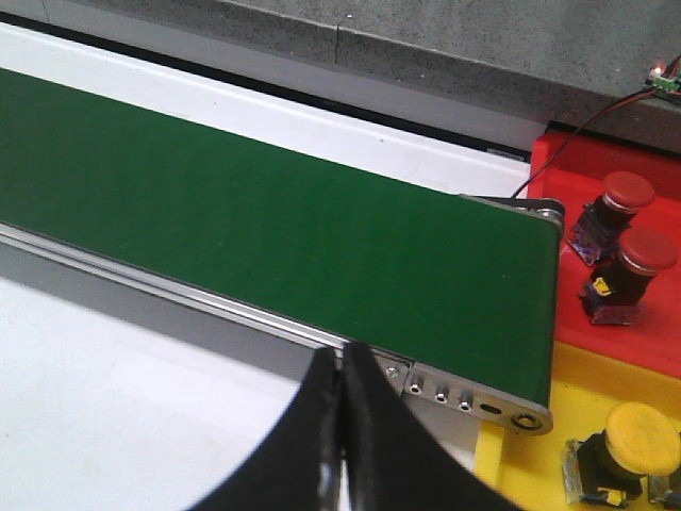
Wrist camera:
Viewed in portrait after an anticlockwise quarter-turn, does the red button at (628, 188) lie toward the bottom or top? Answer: top
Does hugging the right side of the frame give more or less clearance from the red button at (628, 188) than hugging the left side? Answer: less
